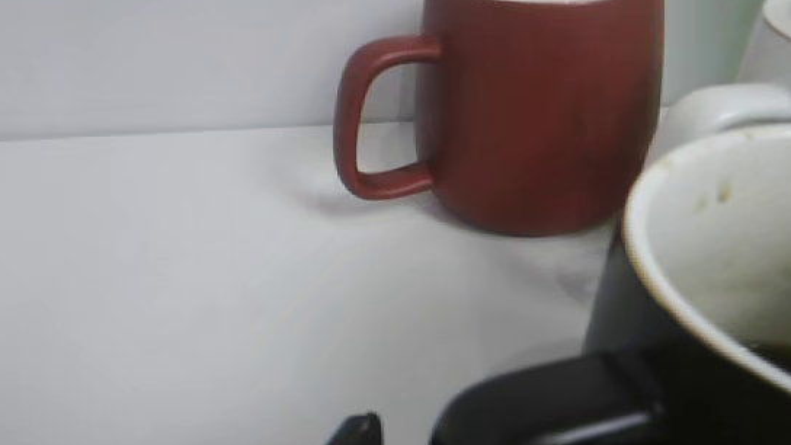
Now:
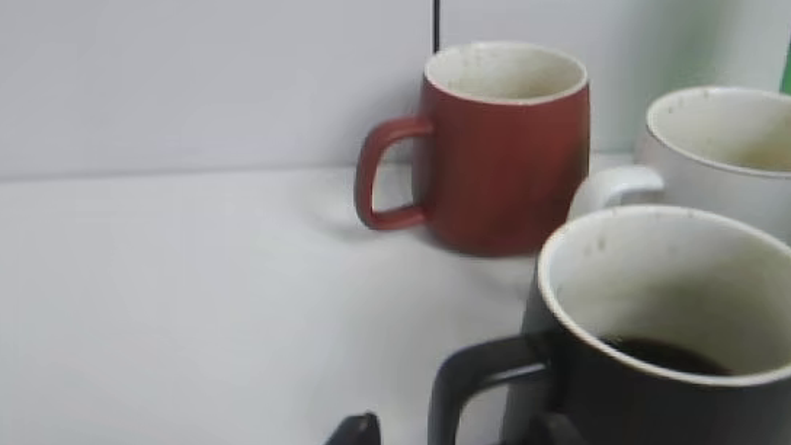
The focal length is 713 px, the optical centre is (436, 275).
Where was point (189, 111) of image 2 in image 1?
[129, 51]
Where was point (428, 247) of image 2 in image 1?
[437, 224]
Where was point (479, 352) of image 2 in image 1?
[513, 389]
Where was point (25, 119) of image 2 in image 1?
out of view
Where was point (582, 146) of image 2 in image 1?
[653, 74]
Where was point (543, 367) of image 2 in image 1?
[645, 418]
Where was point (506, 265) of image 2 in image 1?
[546, 247]
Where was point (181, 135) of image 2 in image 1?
[120, 84]
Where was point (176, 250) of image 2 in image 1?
[97, 229]
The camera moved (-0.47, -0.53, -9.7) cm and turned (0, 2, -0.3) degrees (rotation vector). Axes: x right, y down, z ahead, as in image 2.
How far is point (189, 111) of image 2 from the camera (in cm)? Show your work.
In image 1: (129, 51)
Lens distortion: small
Corrected for the turn = (129, 51) rotated by (0, -2, 0.3) degrees = (100, 46)
Shift in x = 100 - 189 = -89 px
Pixels from centre = 100 - 436 = -336 px
Depth = (focal length × move right - pixels from centre × move ahead) / shift = (713 × (-0.47) - (-336) × (-9.7)) / (-89) = (-335.11 - 3259.2) / (-89) = -3594.31 / (-89) = 40.4 cm
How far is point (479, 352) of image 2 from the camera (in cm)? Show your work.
In image 1: (513, 389)
Lens distortion: small
Corrected for the turn = (513, 389) rotated by (0, -2, 0.3) degrees = (487, 389)
Shift in y = 389 - 352 = 37 px
Pixels from centre = 389 - 275 = 114 px
Depth = (focal length × move down - pixels from centre × move ahead) / shift = (713 × (-0.53) - 114 × (-9.7)) / 37 = (-377.89 - (-1105.8)) / 37 = 727.91 / 37 = 19.7 cm
